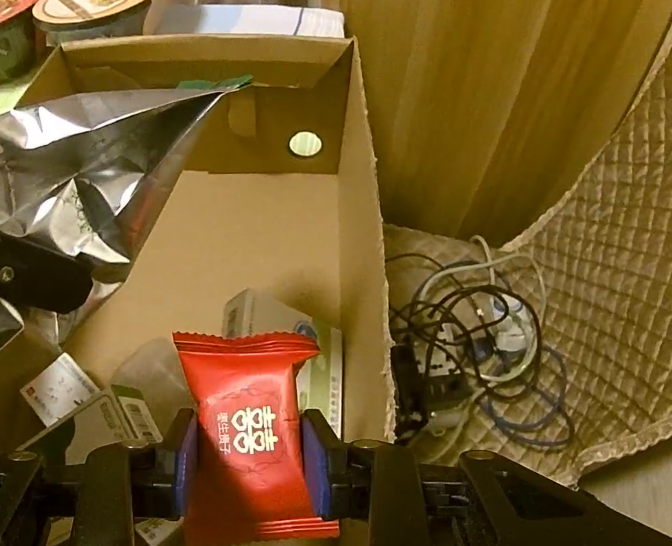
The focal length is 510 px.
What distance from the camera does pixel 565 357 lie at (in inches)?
26.95

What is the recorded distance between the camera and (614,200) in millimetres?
623

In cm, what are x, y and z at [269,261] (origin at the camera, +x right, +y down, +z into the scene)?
(-4.8, -0.8, 36.2)

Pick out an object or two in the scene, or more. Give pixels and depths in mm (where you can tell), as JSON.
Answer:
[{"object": "cardboard box", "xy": [362, 207]}, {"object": "red sachet", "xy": [255, 429], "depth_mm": 115}]

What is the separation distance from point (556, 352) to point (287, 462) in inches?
26.84

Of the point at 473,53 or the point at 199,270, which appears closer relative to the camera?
the point at 199,270

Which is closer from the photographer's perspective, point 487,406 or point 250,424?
point 250,424

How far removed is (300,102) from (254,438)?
0.962 feet

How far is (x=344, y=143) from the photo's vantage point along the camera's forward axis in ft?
1.210

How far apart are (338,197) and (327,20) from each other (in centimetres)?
34.0

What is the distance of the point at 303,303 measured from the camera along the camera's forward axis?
1.136 feet

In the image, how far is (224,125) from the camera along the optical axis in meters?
0.371

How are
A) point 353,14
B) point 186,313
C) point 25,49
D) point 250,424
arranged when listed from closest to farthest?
point 250,424 < point 186,313 < point 25,49 < point 353,14

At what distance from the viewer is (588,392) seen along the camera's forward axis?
2.024ft

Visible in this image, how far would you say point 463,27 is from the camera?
2.084 feet

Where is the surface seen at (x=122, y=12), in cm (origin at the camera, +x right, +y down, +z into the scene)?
(-19.9, -26.2, 42.2)

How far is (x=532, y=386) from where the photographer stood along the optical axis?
663mm

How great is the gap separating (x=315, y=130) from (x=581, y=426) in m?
0.526
